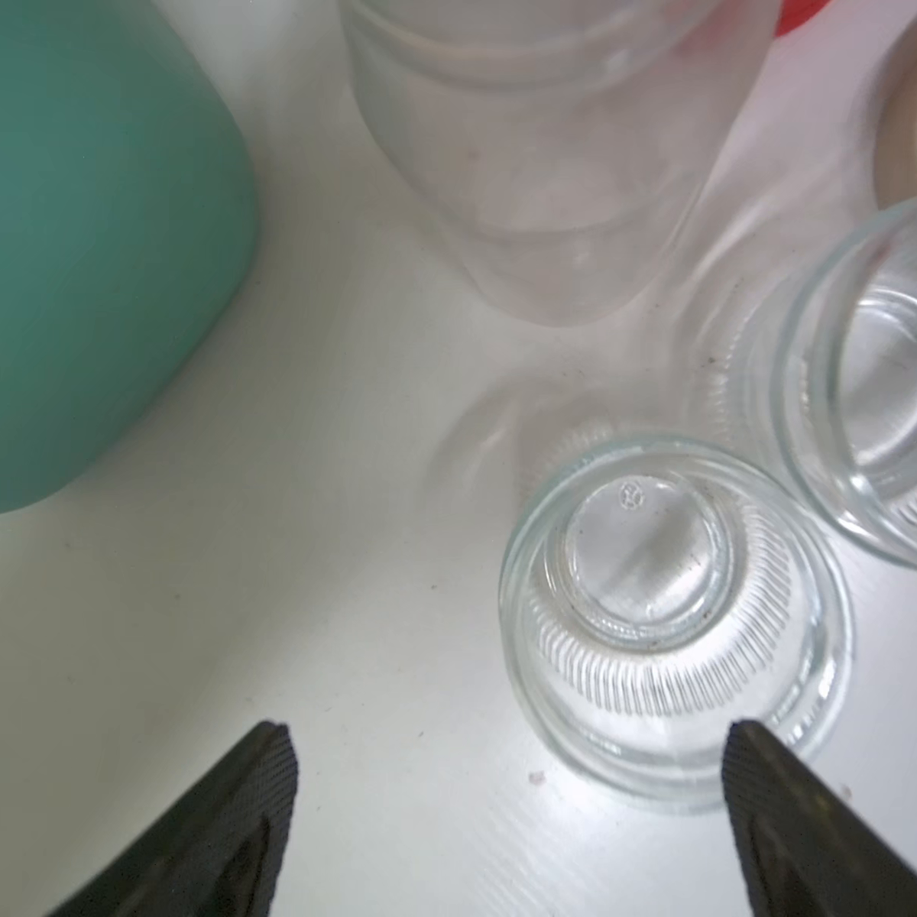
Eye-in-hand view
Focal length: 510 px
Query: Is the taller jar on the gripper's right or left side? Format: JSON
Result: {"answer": "right"}
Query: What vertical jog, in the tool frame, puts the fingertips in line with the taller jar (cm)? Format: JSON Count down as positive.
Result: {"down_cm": -10.6}
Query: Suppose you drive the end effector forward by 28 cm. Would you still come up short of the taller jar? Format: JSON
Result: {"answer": false}
